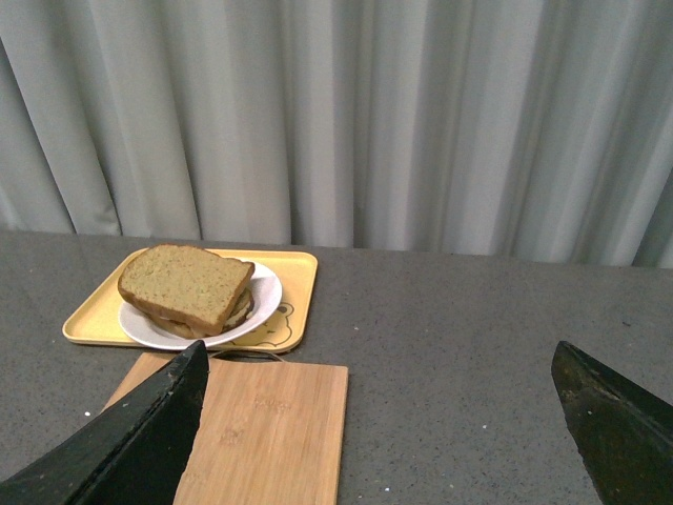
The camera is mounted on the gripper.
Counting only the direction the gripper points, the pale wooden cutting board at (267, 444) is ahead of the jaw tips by 6.5 inches.
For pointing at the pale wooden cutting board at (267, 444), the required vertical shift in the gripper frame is down.
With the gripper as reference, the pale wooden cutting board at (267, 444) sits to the left.
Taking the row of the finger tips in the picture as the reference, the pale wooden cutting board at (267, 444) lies below it.
